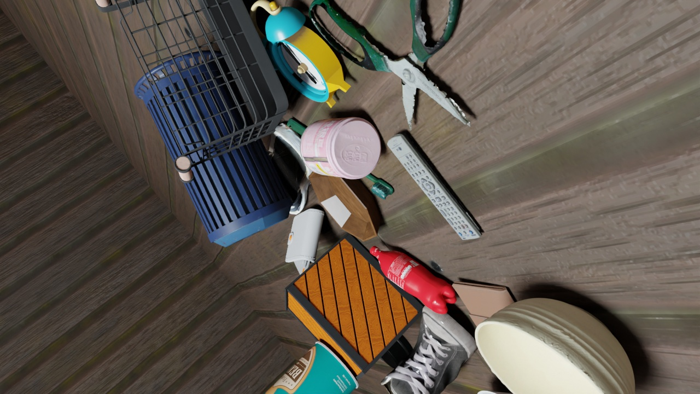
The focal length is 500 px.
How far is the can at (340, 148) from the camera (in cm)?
56.7
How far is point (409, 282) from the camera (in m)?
0.666
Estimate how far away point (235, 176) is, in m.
0.647
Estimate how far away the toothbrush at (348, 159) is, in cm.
65.3
